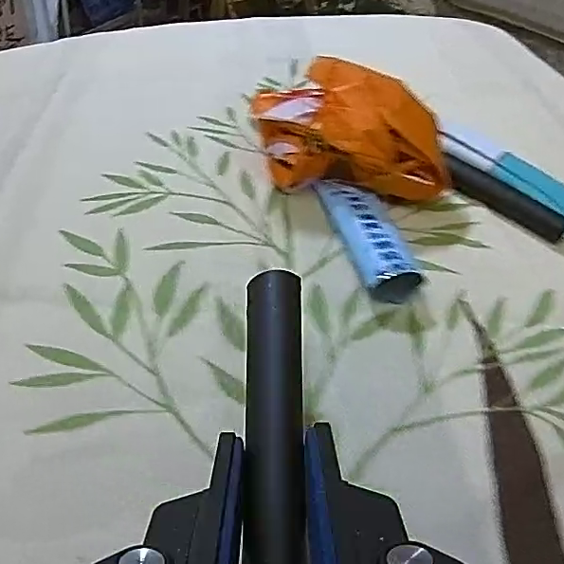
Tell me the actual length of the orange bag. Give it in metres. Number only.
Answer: 0.071
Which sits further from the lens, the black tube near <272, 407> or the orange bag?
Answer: orange bag
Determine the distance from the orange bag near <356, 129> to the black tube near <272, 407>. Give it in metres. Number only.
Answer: 0.120
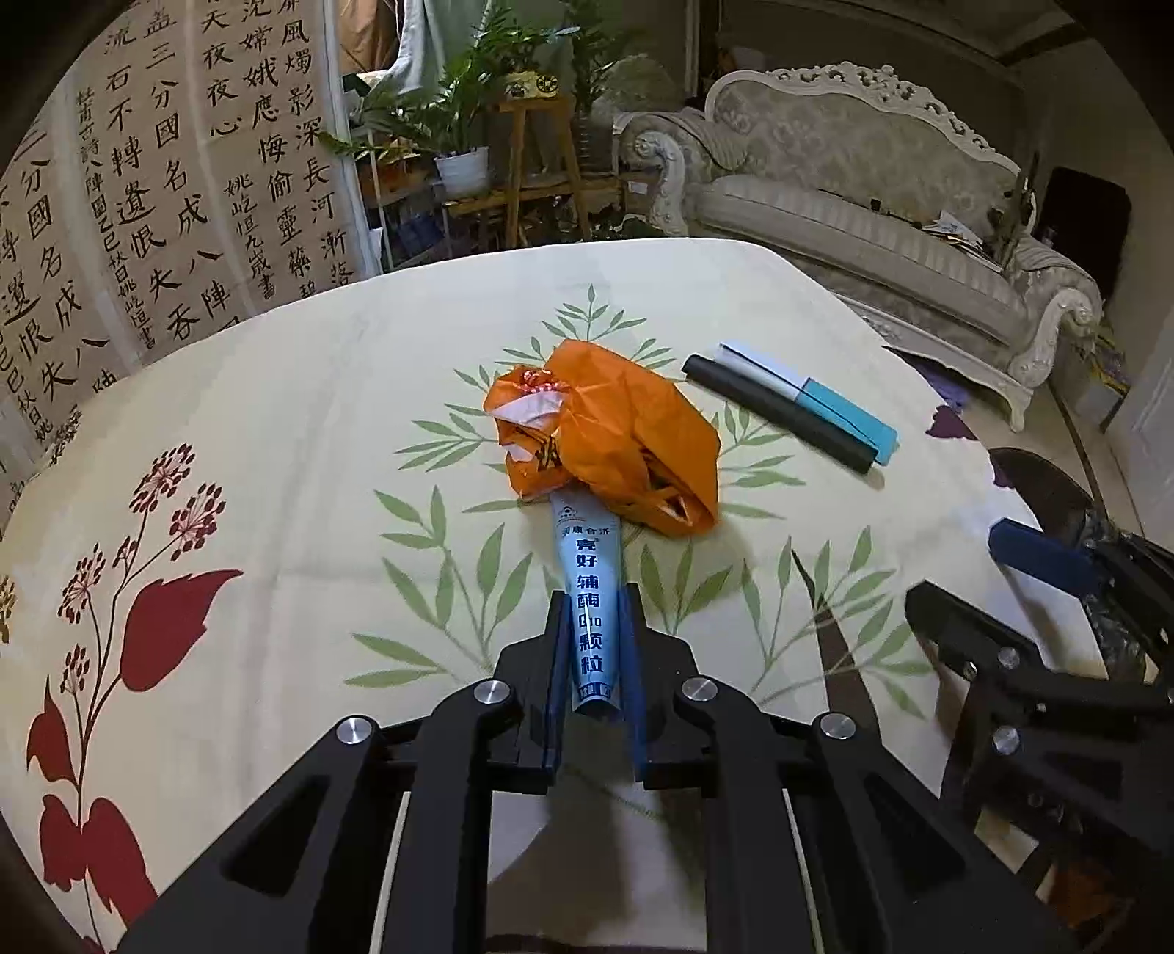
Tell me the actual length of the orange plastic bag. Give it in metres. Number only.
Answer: 0.075
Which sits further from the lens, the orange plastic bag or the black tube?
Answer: black tube
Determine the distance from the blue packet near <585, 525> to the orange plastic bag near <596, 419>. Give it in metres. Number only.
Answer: 0.033
